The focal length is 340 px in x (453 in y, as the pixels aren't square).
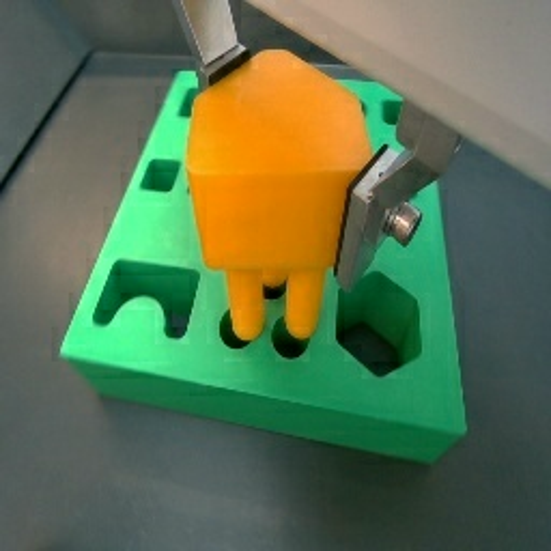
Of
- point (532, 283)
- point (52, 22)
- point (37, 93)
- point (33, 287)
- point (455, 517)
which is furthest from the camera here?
point (52, 22)

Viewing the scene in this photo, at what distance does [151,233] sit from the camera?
23.3 cm

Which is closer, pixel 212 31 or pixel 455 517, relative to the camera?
pixel 212 31

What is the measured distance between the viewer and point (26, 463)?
0.710 feet

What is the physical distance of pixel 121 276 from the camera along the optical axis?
231 millimetres

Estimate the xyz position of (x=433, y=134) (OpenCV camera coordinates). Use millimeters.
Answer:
(43, -28, 88)

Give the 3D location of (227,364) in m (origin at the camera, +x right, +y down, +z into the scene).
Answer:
(-0.024, 0.038, 0.188)

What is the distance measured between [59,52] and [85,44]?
4.0 cm

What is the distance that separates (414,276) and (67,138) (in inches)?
14.38

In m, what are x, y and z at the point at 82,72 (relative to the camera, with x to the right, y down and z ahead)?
(-0.238, -0.194, 0.424)

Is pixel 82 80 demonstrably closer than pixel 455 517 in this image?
No

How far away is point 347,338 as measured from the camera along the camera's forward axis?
0.800 ft

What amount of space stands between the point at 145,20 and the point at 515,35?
0.452 metres

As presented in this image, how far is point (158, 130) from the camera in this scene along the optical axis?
0.284 metres

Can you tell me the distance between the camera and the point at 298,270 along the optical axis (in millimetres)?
154

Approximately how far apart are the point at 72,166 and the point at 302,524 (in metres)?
0.330

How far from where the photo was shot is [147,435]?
0.221 m

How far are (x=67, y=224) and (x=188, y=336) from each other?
187 millimetres

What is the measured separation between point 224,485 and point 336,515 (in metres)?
0.068

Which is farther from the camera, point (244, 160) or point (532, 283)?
point (532, 283)

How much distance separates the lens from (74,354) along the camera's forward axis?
0.195 meters

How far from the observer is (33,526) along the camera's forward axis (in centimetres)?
20.1

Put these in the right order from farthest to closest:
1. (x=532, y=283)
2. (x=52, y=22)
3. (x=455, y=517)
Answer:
(x=52, y=22) → (x=532, y=283) → (x=455, y=517)
